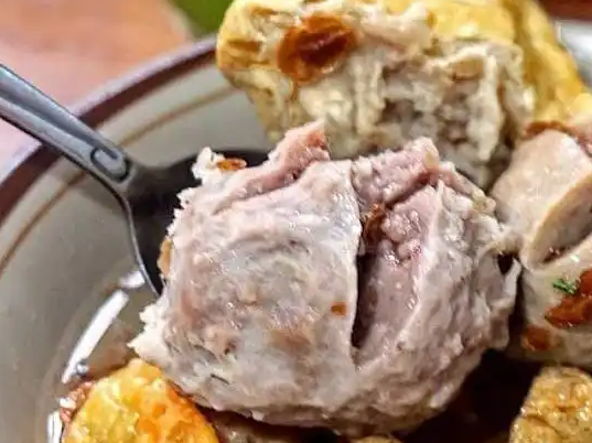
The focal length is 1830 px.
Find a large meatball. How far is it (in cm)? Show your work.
Location: (331, 288)
Opposite edges: (146, 312), (517, 266)
Apparent span = sqrt((517 - 146)^2 + (312 - 266)^2) = 374 px
True span: about 6.0 cm
Depth = focal length * true span / apparent span = 1830 * 6.0 / 374 = 29.4 cm
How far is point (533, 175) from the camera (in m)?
0.313
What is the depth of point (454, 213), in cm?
29.7
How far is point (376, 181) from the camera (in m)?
0.300
